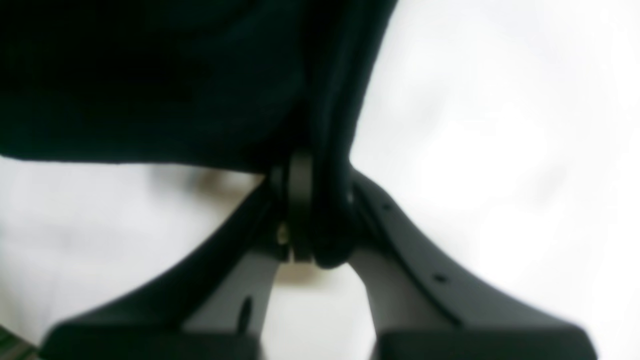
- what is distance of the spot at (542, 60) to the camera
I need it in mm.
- about 138 mm
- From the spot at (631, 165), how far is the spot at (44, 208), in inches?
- about 12.8 in
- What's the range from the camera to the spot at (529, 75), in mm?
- about 140 mm
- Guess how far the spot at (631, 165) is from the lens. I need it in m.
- about 0.145 m
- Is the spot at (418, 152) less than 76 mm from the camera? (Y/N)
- N
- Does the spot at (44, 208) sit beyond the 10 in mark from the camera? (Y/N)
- N
